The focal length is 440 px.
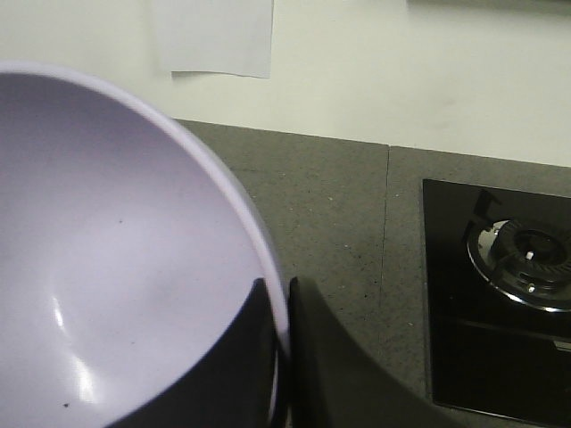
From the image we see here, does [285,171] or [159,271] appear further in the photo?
[285,171]

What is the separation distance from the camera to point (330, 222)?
2.324 ft

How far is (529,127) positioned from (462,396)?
20.91 inches

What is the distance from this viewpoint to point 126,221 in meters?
0.160

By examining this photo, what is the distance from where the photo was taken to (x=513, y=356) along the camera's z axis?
0.525 metres

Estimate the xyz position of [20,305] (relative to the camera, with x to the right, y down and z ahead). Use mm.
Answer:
(-97, 39, 163)

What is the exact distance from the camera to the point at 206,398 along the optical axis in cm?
6.5

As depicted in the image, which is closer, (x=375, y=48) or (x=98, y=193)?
(x=98, y=193)

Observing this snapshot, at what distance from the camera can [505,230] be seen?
0.646 metres

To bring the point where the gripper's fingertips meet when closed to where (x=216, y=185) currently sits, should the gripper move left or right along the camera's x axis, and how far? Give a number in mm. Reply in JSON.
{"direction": "left", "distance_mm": 22}

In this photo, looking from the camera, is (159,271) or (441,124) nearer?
(159,271)

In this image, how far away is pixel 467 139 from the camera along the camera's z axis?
0.846 m

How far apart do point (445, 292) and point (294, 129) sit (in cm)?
46.0

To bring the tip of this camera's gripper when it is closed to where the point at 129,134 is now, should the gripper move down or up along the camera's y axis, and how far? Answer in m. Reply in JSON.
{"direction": "up", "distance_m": 0.051}

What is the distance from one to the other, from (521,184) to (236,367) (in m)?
0.835

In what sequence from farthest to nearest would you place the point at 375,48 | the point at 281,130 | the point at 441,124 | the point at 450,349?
the point at 281,130, the point at 441,124, the point at 375,48, the point at 450,349

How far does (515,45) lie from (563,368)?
496mm

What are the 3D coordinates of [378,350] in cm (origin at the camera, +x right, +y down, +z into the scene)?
(11.2, 18.2, 53.5)

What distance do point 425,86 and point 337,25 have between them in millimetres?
191

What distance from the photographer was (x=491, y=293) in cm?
59.5

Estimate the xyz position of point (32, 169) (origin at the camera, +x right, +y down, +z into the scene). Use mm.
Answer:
(-85, -10, 151)

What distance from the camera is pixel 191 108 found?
0.934m

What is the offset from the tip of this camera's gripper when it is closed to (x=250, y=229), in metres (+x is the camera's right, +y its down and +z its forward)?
(-0.009, -0.023, -0.014)

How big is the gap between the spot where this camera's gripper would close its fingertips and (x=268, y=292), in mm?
17

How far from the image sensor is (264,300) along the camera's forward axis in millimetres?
102

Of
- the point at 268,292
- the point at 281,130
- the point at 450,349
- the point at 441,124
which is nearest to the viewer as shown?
the point at 268,292

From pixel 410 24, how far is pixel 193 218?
702mm
